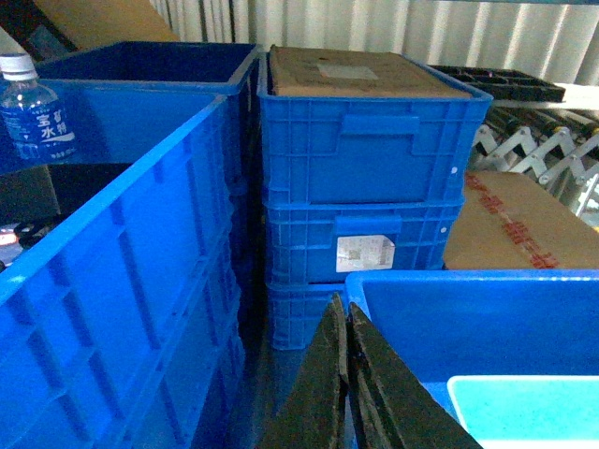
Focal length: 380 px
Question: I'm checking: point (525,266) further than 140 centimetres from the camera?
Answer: nope

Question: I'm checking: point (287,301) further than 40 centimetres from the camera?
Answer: yep

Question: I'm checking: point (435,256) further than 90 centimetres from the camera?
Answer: nope

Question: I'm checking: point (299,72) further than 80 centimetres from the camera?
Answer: nope

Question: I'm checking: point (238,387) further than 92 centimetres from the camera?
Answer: nope

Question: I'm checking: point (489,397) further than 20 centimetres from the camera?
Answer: yep

